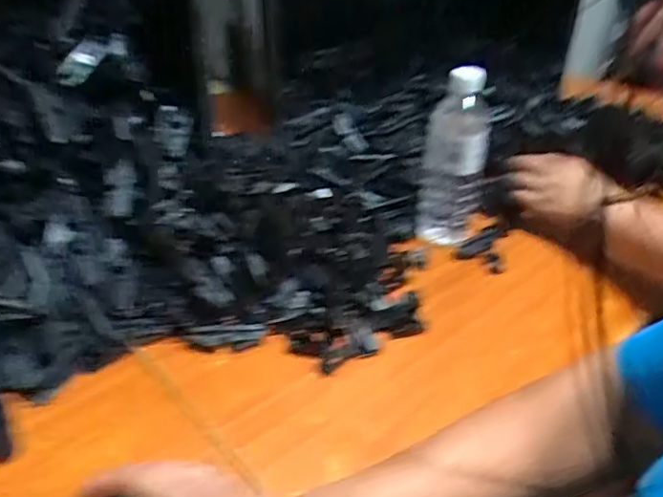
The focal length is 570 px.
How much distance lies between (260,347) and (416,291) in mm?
194

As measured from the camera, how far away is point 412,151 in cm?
89.6

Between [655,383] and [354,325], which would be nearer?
[655,383]

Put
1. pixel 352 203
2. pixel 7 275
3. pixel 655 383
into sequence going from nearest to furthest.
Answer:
pixel 655 383, pixel 7 275, pixel 352 203

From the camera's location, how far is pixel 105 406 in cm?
50.0

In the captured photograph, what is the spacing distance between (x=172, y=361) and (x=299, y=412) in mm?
135

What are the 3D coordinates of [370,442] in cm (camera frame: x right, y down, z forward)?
(3.2, 16.0, 47.5)

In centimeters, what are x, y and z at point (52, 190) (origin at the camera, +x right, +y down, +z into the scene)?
(-29.1, -6.0, 60.3)

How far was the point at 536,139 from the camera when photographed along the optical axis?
1.03m

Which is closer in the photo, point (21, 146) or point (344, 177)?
point (21, 146)

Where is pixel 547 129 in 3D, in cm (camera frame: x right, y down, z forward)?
(39.4, -21.6, 104.4)

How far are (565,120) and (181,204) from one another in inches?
30.23

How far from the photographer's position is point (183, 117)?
741mm

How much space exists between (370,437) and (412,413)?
0.05 m

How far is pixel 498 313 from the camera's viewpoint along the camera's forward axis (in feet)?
2.05

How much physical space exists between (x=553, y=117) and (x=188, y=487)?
3.033 feet

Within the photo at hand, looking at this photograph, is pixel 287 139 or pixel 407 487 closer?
pixel 407 487

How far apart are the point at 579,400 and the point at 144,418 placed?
1.127ft

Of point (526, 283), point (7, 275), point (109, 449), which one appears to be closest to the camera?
point (109, 449)

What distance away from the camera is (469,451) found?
0.37 meters

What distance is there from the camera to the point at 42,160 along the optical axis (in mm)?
598

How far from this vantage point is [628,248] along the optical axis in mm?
912

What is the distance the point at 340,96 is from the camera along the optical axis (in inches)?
44.48
